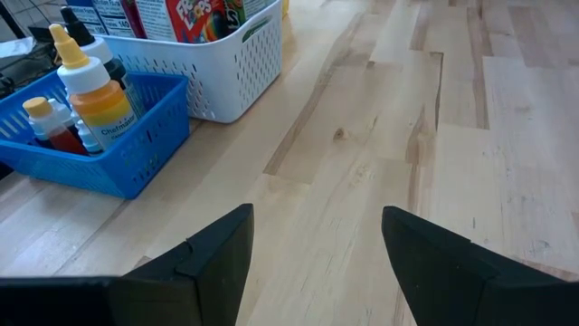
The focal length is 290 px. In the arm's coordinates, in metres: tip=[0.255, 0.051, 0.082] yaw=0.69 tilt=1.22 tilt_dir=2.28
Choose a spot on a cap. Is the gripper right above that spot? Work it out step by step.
Cap: pixel (37, 107)
Where the gripper would land: (317, 313)
Offset right in the image ≈ -0.212 m
Offset up in the image ≈ 0.131 m
Image right, in the arm's axes = (cos(yaw), sin(yaw)) = (cos(0.69), sin(0.69)) = (0.771, 0.637)
Image up, in the arm's axes = (-sin(yaw), cos(yaw)) = (-0.637, 0.771)
Move = offset right * image right + offset up * image up = -0.212 * (0.771, 0.637) + 0.131 * (-0.637, 0.771) = (-0.247, -0.034) m
New position = tip + move = (0.255, 0.051) + (-0.247, -0.034) = (0.008, 0.017) m
Length of the move = sqrt((-0.247)^2 + (-0.034)^2) = 0.249 m
Lined up (within 0.02 m)? 0.249 >= 0.02, so no
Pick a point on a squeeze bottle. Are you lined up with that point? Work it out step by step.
Squeeze bottle: pixel (97, 99)
Where the gripper would land: (317, 313)
Offset right in the image ≈ -0.146 m
Offset up in the image ≈ 0.112 m
Image right, in the arm's axes = (cos(yaw), sin(yaw)) = (cos(0.69), sin(0.69)) = (0.771, 0.637)
Image up, in the arm's axes = (-sin(yaw), cos(yaw)) = (-0.637, 0.771)
Move = offset right * image right + offset up * image up = -0.146 * (0.771, 0.637) + 0.112 * (-0.637, 0.771) = (-0.184, -0.007) m
New position = tip + move = (0.255, 0.051) + (-0.184, -0.007) = (0.071, 0.044) m
Length of the move = sqrt((-0.184)^2 + (-0.007)^2) = 0.184 m
Lined up (within 0.02 m)? 0.184 >= 0.02, so no
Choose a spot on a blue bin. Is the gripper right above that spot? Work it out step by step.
Blue bin: pixel (115, 173)
Where the gripper would land: (317, 313)
Offset right in the image ≈ -0.139 m
Offset up in the image ≈ 0.082 m
Image right, in the arm's axes = (cos(yaw), sin(yaw)) = (cos(0.69), sin(0.69)) = (0.771, 0.637)
Image up, in the arm's axes = (-sin(yaw), cos(yaw)) = (-0.637, 0.771)
Move = offset right * image right + offset up * image up = -0.139 * (0.771, 0.637) + 0.082 * (-0.637, 0.771) = (-0.159, -0.025) m
New position = tip + move = (0.255, 0.051) + (-0.159, -0.025) = (0.096, 0.026) m
Length of the move = sqrt((-0.159)^2 + (-0.025)^2) = 0.161 m
Lined up (within 0.02 m)? 0.161 >= 0.02, so no
